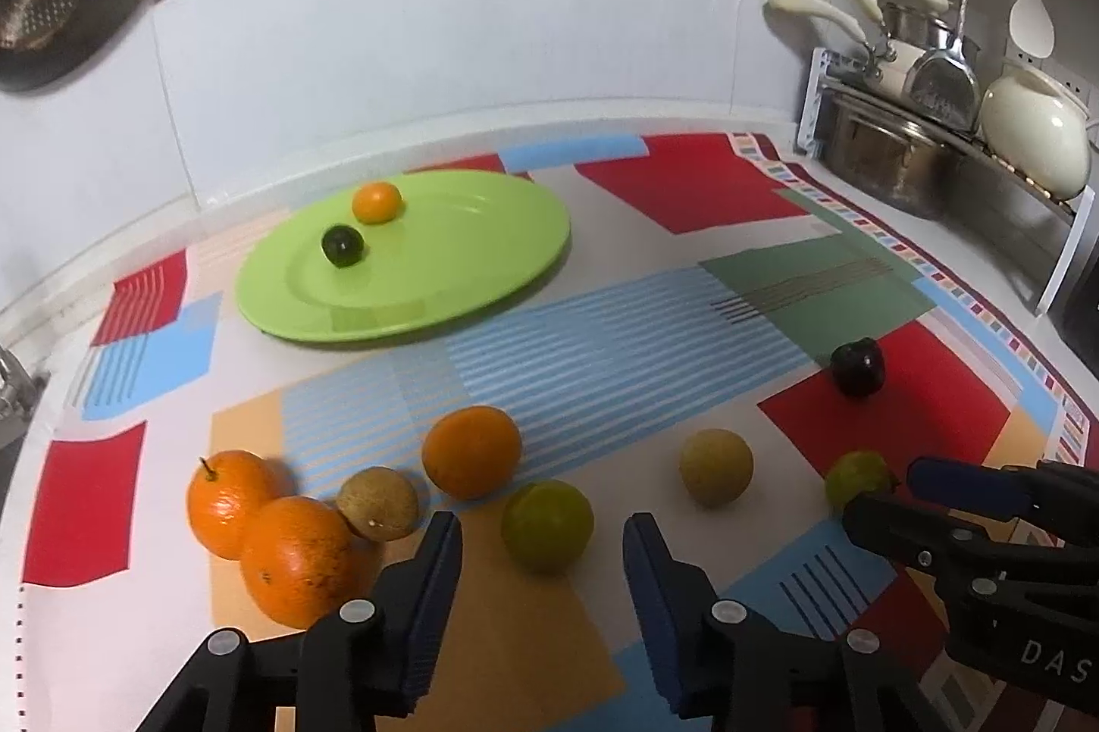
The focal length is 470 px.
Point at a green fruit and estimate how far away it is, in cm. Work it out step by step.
Location: (549, 515)
Edges: (514, 558), (580, 491)
Apparent size = √((580 - 514)² + (558 - 491)²) = 94 px
Physical size ≈ 2.9 cm
Depth = focal length · physical size / apparent size = 470 · 2.9 / 94 = 14.5 cm
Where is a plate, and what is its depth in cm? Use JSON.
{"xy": [469, 239], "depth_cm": 28.8}
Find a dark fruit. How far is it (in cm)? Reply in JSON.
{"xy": [856, 365], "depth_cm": 18.6}
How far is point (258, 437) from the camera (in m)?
0.185
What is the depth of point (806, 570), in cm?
14.0
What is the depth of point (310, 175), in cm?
32.4
